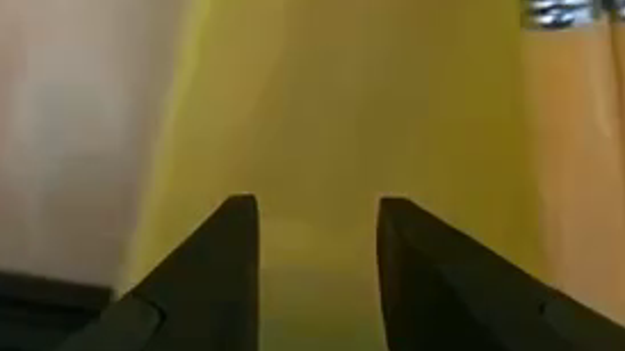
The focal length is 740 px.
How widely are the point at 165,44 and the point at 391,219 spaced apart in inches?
2.32

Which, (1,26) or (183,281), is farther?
(1,26)

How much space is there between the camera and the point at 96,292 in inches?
6.52

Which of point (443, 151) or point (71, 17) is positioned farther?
point (443, 151)

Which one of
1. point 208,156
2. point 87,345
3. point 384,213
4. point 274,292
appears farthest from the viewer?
point 274,292

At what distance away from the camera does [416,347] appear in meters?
0.092

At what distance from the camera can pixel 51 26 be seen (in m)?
0.128

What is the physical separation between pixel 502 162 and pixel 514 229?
0.068 feet

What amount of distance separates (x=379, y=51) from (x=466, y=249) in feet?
0.206

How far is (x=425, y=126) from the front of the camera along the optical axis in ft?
0.506

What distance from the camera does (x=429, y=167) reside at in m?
0.161

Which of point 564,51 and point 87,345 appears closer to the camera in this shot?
point 87,345

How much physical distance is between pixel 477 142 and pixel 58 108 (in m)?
0.086

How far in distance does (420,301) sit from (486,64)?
73 mm

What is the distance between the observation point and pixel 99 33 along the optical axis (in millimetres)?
130

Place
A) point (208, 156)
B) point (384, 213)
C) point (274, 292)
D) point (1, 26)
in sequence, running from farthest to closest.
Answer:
1. point (274, 292)
2. point (208, 156)
3. point (1, 26)
4. point (384, 213)

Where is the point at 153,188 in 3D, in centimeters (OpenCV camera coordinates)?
(-3.3, 0.2, 15.3)

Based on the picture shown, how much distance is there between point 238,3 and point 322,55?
2.0cm

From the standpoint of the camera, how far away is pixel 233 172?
154 millimetres

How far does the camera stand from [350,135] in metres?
0.153

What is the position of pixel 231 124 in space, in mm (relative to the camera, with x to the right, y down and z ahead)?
(-16, -10, 146)

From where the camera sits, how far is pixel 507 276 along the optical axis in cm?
8.1

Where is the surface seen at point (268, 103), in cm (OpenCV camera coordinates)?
(-0.9, -1.4, 14.5)
